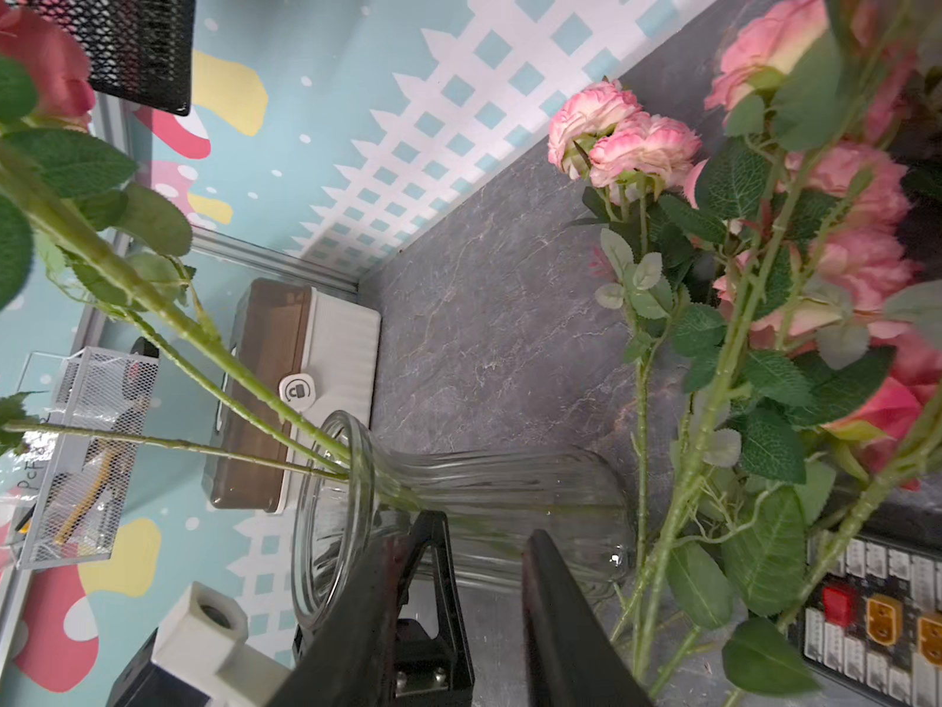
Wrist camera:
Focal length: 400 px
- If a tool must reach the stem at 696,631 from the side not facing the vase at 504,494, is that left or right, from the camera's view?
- right
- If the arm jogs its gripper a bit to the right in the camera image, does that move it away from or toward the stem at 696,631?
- toward
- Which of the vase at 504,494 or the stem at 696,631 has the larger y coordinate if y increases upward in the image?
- the vase
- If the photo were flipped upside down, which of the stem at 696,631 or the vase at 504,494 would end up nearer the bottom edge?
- the vase
